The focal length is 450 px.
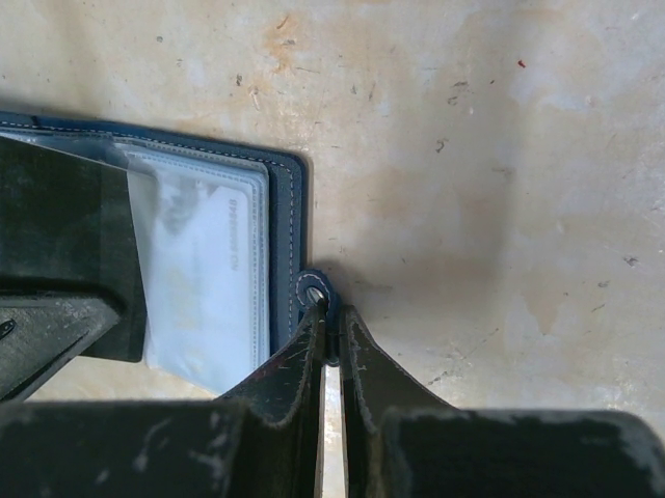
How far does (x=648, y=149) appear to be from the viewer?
0.10 meters

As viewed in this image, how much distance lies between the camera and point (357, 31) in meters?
0.11

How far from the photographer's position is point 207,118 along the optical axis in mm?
140

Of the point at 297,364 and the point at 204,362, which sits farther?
the point at 204,362

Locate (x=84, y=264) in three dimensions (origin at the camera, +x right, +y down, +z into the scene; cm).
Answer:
(-9.4, 0.6, 17.2)

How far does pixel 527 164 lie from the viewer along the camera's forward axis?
0.355 ft

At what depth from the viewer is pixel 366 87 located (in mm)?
116

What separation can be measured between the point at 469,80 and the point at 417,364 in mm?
90

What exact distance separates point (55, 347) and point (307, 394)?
0.14 metres

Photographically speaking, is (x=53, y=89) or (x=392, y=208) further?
(x=53, y=89)

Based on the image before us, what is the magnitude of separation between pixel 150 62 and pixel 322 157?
0.06 meters

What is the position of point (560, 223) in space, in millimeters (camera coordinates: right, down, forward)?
(57, -6, 111)

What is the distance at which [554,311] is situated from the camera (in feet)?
0.40

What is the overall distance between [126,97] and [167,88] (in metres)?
0.02

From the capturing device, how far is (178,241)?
153mm

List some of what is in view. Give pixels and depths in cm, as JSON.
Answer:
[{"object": "floppy card holder", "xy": [218, 229], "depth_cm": 14.3}]

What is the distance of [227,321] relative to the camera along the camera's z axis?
159mm
